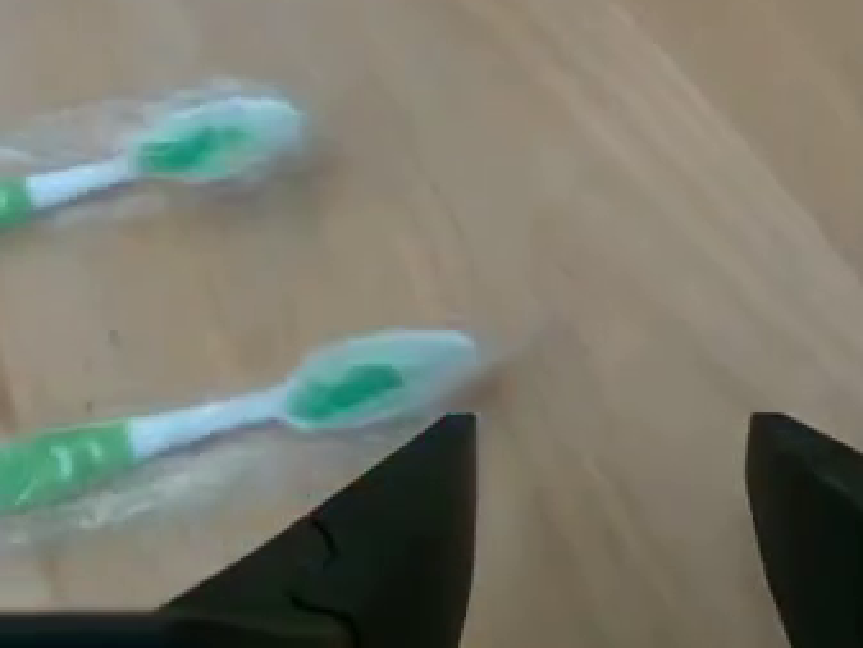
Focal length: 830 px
1. move needed by the fingertips to reach the toothbrush located at 216,142, gripper frame
Roughly is fine.
0.07 m to the left / 0.03 m up / 0.07 m forward.
